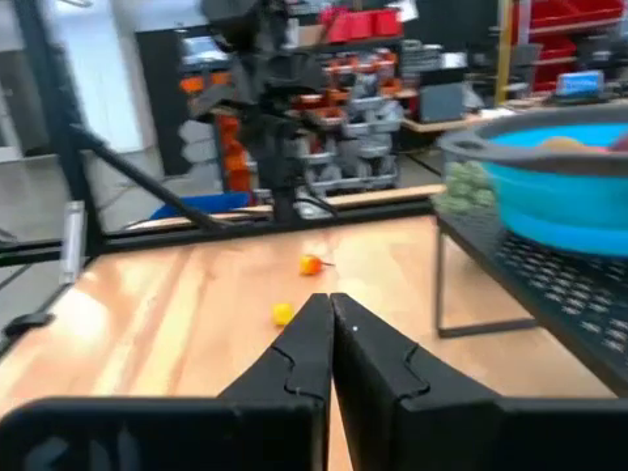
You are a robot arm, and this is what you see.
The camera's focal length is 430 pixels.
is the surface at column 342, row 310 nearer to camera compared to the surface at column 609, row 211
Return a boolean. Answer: True
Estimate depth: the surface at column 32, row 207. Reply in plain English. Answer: Somewhere near 141.3 inches.
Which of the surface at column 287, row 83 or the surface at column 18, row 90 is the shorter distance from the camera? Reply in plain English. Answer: The surface at column 287, row 83, I think.
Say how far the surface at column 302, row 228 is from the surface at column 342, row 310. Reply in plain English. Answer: Just about 27.6 inches.
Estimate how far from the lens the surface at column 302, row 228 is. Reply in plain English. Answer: It's about 31.3 inches away.
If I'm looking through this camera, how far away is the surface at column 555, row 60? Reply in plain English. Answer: Roughly 180.8 inches from the viewpoint.
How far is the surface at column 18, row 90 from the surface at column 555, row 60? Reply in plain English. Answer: That's roughly 232.1 inches.
